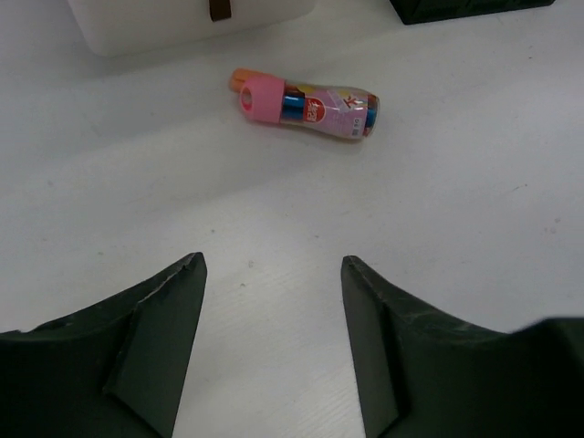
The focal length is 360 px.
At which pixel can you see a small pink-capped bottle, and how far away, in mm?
(306, 102), 340 mm

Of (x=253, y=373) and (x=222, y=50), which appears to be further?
(x=222, y=50)

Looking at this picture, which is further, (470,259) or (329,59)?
(329,59)

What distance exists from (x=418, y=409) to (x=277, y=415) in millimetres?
240

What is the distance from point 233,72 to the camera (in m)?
0.37

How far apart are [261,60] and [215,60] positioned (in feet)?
0.17

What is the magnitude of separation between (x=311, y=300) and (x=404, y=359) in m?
0.24

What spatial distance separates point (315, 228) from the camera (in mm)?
337

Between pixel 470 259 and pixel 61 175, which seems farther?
pixel 470 259

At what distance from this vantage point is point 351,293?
13.0cm

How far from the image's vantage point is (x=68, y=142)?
0.33 meters

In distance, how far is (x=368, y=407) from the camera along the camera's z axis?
105mm

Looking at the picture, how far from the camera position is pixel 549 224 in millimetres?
377

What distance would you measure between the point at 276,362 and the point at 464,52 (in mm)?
440

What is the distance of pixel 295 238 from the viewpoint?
330 millimetres

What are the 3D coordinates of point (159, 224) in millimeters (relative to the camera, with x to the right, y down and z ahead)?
(-111, 2, 316)

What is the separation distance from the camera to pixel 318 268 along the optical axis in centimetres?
32.3

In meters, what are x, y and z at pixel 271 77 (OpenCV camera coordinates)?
(-0.013, -0.141, 0.346)
